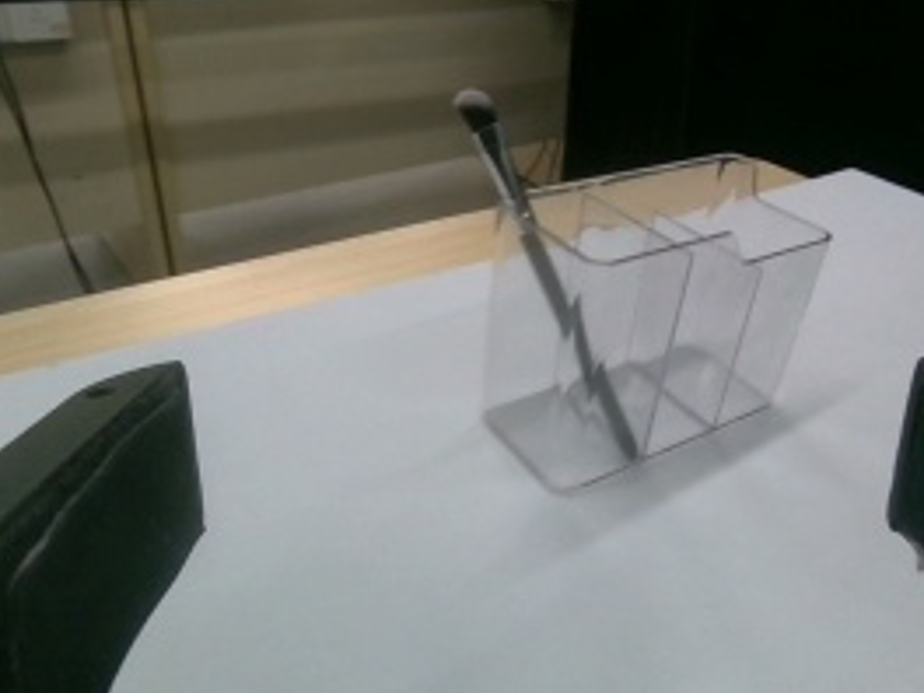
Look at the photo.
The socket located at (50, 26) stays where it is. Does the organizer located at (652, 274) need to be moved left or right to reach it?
left
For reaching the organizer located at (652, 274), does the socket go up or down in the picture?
down
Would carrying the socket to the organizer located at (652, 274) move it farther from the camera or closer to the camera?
closer
